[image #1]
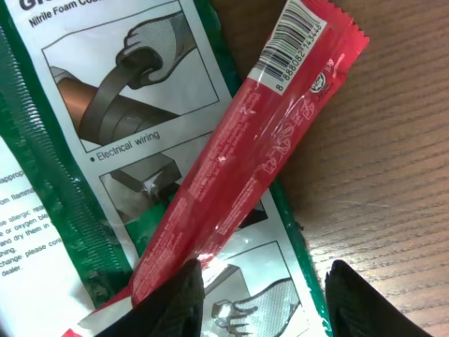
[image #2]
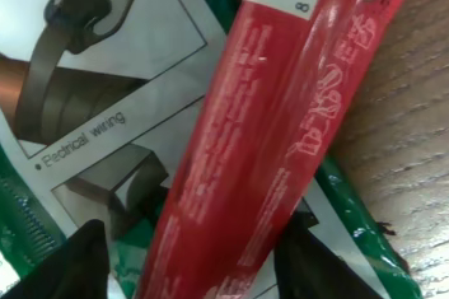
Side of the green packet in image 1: left.
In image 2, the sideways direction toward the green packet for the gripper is left.
